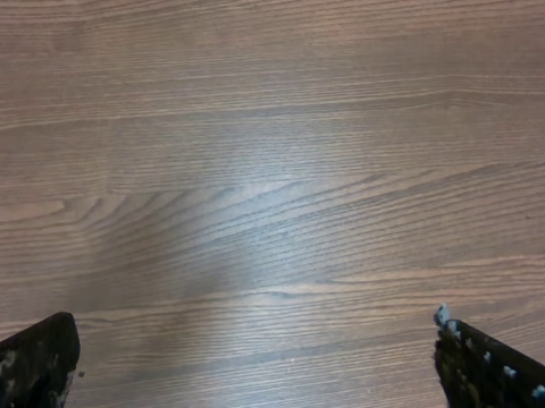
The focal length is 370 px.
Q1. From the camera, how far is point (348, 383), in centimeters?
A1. about 42.6 centimeters

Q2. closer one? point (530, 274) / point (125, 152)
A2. point (125, 152)

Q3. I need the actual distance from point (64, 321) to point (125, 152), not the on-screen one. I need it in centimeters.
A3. about 35.6 centimeters

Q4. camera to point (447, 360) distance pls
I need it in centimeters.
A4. about 9.2 centimeters

